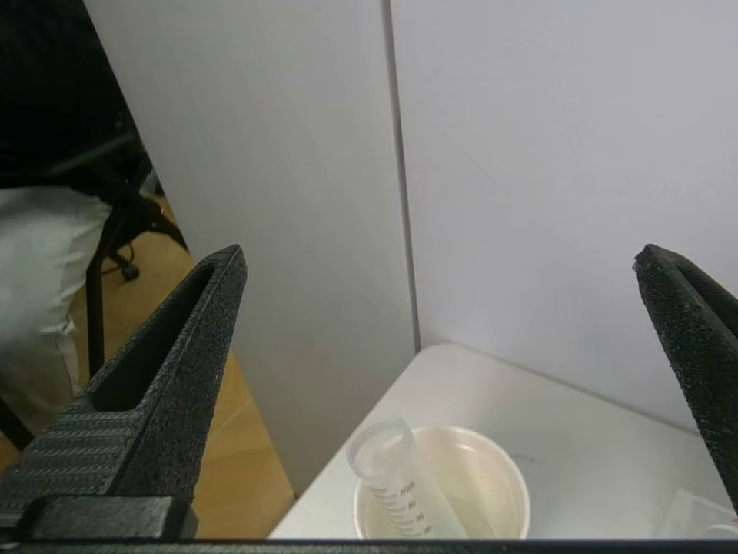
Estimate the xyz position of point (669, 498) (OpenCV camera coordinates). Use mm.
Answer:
(188, 138, 297)

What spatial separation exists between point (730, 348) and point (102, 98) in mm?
1277

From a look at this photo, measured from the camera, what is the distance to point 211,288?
104 mm

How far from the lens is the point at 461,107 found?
1.020 feet

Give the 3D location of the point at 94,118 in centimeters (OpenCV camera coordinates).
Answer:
(-59.8, -34.7, 111.6)

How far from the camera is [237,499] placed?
3.932 ft

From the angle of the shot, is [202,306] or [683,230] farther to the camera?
[683,230]

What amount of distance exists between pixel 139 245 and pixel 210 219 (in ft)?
6.106

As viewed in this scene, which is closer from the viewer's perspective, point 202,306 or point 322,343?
point 202,306

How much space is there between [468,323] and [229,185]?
13.25 inches

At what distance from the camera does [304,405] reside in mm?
871

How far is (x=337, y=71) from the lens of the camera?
14.44 inches

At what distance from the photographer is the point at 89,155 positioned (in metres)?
1.097

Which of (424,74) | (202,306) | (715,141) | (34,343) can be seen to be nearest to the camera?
(202,306)

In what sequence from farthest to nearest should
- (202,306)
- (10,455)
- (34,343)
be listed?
(10,455) > (34,343) > (202,306)

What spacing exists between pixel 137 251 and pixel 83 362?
0.922 meters

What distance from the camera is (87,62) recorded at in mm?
1058

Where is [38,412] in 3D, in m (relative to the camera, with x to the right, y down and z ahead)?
(-0.697, 0.285, 1.092)

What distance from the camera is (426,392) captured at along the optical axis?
414mm

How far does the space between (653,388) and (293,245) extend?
1.299 feet

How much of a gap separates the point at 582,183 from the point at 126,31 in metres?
0.495

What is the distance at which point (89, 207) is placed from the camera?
46.57 inches

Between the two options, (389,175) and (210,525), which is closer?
(389,175)
